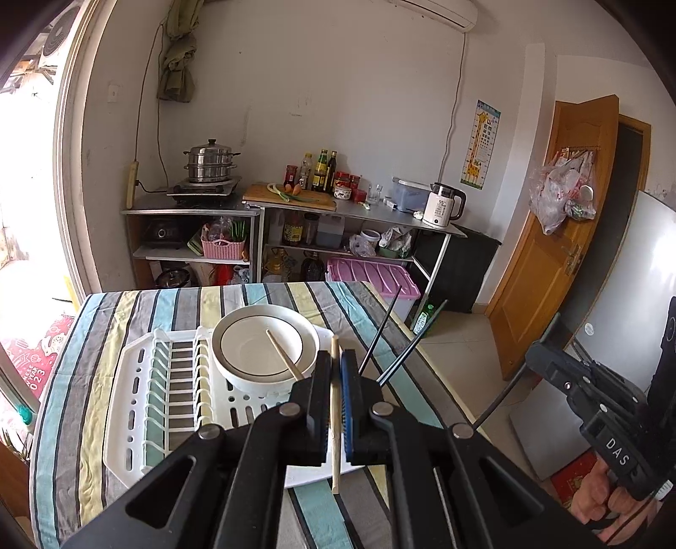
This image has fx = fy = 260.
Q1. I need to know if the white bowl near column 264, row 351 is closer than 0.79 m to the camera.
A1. Yes.

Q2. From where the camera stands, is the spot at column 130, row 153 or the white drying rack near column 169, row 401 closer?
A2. The white drying rack near column 169, row 401.

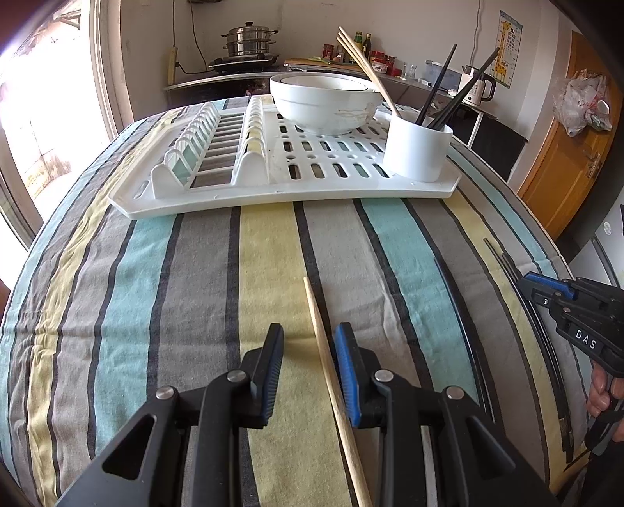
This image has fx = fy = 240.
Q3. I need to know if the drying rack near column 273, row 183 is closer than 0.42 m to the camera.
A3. Yes.

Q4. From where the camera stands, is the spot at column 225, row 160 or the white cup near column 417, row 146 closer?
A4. The white cup near column 417, row 146.

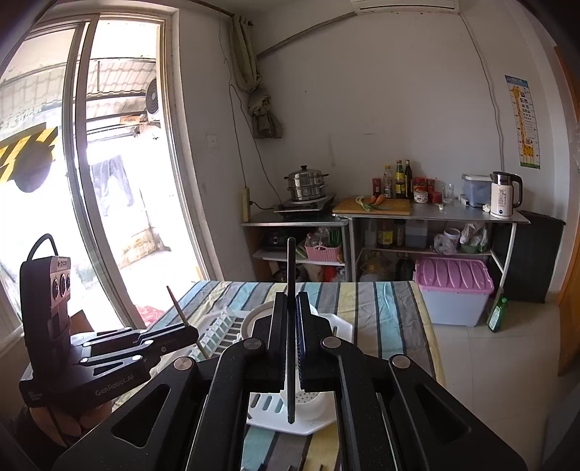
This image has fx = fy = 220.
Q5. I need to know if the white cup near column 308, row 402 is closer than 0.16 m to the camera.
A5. No.

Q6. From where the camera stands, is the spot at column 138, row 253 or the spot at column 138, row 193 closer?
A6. The spot at column 138, row 193.

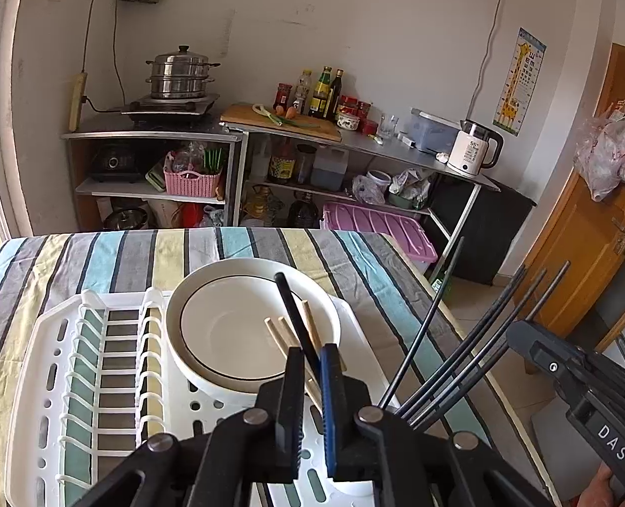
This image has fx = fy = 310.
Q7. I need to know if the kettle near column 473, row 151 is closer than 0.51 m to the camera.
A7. No.

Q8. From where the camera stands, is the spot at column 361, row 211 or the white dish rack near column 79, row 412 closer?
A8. The white dish rack near column 79, row 412.

